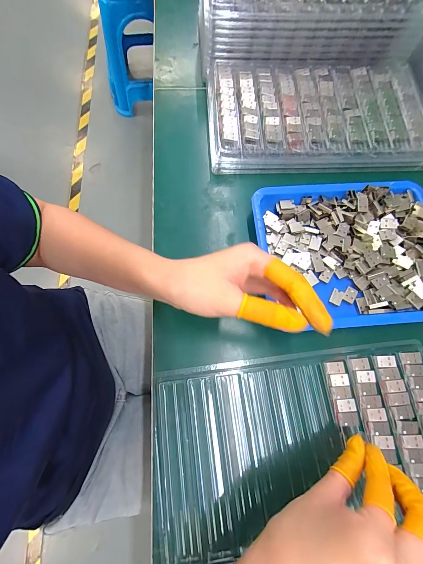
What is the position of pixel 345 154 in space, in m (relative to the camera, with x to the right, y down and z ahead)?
(0.174, -0.165, 0.352)

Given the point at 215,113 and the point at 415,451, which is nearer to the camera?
the point at 415,451

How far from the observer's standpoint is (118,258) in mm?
242

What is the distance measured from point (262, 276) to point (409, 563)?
0.20 meters

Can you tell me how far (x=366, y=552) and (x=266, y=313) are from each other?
0.15 m

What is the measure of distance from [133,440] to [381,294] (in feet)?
1.32

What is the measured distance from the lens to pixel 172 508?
0.787 feet

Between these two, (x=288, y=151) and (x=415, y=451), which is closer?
(x=415, y=451)

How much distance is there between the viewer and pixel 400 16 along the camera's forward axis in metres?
0.35

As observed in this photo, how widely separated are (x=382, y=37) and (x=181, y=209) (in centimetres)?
36.7

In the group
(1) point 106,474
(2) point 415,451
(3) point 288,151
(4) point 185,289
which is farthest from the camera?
(1) point 106,474

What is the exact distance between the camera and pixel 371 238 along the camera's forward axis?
12.76 inches

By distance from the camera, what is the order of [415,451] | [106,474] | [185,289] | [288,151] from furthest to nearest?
[106,474] → [288,151] → [415,451] → [185,289]

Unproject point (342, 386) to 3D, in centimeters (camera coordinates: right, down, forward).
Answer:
(13.4, 10.8, 27.7)

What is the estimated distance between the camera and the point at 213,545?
0.761 ft

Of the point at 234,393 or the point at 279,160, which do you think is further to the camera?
the point at 279,160

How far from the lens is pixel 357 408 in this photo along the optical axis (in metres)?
0.27

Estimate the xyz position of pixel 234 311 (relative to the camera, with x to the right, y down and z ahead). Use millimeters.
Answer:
(17, 23, 205)

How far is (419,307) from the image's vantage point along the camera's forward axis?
29.3 centimetres

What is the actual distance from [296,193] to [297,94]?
0.512 ft

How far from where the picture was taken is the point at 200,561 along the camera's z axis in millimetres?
226

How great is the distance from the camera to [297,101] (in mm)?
368

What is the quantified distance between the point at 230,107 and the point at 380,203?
22.6cm
